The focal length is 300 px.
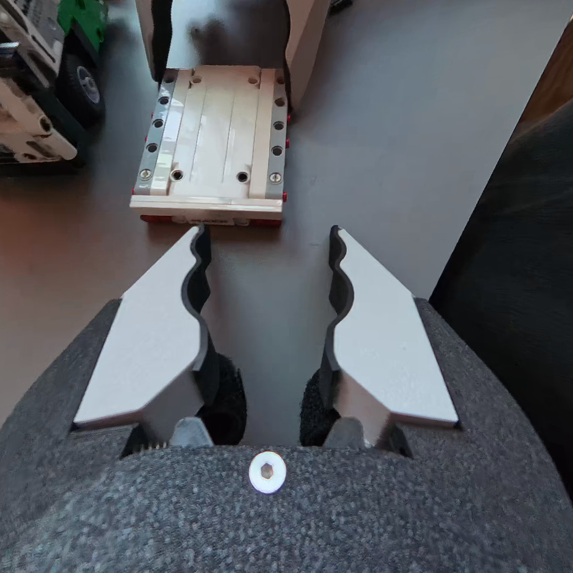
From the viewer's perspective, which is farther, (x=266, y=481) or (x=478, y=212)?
(x=478, y=212)

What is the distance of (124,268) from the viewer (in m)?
0.149

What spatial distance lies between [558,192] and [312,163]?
0.112 m

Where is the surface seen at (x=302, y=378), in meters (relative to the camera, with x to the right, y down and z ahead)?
(0.007, 0.041, 0.142)

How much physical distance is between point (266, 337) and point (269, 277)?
0.029m

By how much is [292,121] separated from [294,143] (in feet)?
0.048

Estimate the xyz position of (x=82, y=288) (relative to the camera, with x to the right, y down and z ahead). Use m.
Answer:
(-0.103, 0.000, 0.147)

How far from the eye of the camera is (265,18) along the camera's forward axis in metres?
0.176

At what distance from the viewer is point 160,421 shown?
2.58 inches

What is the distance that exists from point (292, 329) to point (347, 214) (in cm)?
6.5

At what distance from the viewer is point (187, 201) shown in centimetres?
13.8

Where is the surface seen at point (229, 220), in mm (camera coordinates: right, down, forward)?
(-29, -34, 148)

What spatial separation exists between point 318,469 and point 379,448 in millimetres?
24

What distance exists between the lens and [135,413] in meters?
0.063

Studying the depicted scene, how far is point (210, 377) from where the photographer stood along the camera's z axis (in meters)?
0.079

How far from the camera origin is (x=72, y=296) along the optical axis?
146 mm

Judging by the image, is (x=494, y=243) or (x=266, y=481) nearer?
(x=266, y=481)

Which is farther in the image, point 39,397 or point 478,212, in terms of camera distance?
point 478,212

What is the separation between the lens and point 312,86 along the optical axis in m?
0.168

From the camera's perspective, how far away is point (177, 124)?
150 millimetres
